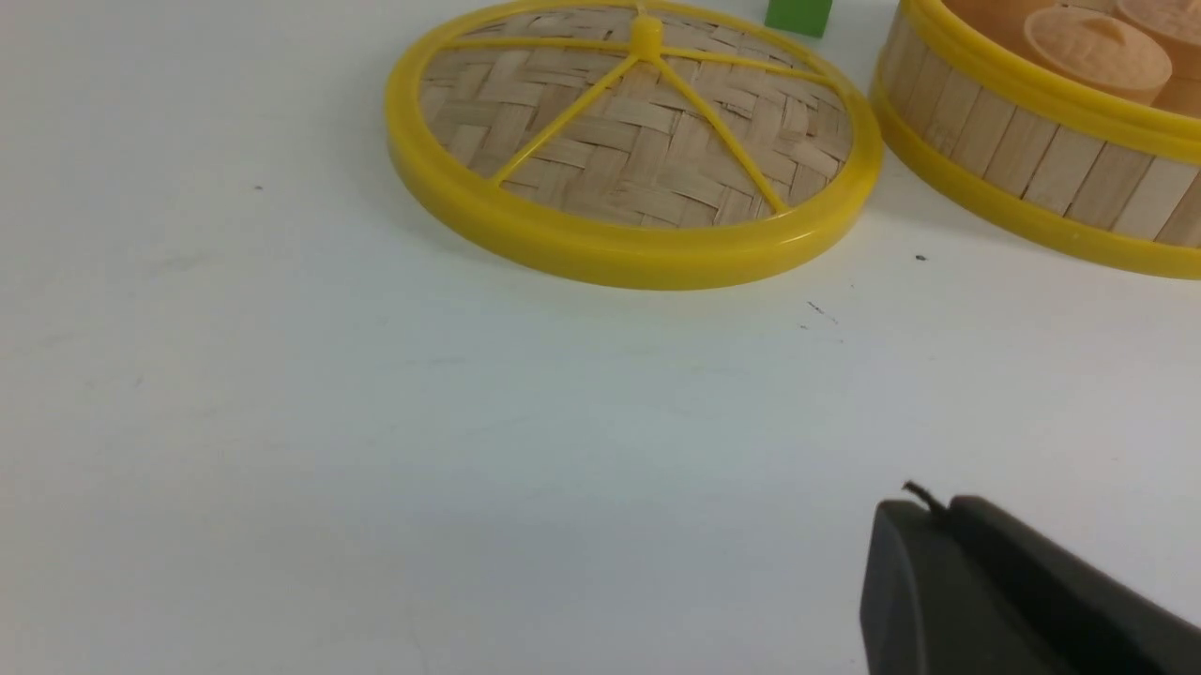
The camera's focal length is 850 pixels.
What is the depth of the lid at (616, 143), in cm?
34.8
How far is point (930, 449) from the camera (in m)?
0.265
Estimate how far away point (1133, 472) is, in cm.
26.7
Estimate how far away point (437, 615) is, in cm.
21.0
